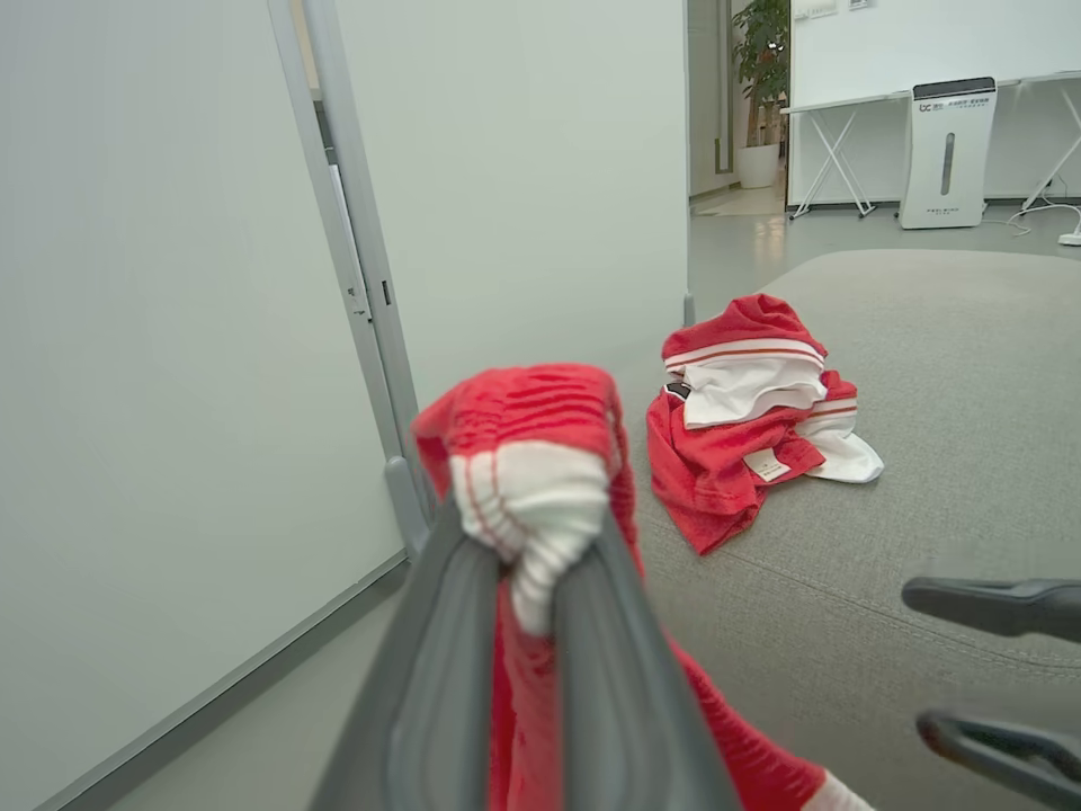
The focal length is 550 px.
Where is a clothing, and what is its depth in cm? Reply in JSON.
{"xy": [755, 412], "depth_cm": 47.3}
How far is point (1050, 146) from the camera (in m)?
2.621
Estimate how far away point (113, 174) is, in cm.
53.2
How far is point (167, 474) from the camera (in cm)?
61.3
